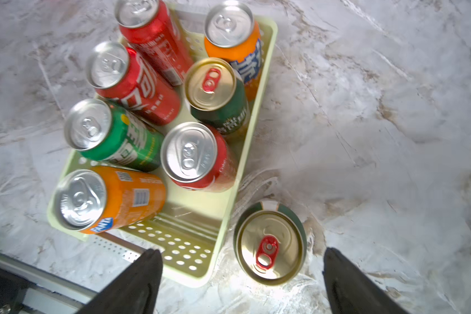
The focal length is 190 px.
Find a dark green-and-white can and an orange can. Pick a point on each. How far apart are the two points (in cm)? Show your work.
Dark green-and-white can: at (269, 235), depth ≈ 15.9 cm
Orange can: at (232, 41), depth ≈ 19.6 cm
Difference across the image ≈ 17.6 cm
Depth difference = 19.6 − 15.9 = 3.7 cm
Total distance = √(difference across the image² + depth difference²) = √(17.6² + 3.7²) = 18.0 cm
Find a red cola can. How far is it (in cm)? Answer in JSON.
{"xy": [122, 78], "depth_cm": 20.4}
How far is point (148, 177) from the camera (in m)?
0.255
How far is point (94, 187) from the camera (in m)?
0.182
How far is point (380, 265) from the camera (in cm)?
23.7
